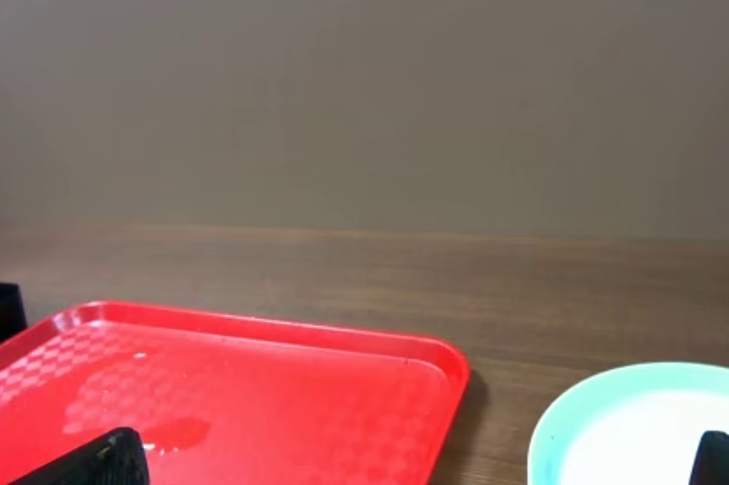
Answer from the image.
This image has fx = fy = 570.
Operator: camera image wise should i go up or down to be aiming at the plate at 635,461
Robot: Camera frame says down.
Operator: how much further forward from fingertips to the tray at 251,408
Measure in millimetres.
Robot: 242 mm forward.
Operator: quick check: the plate at 635,461 left or right of the tool tip
Robot: It's right for the plate at 635,461.
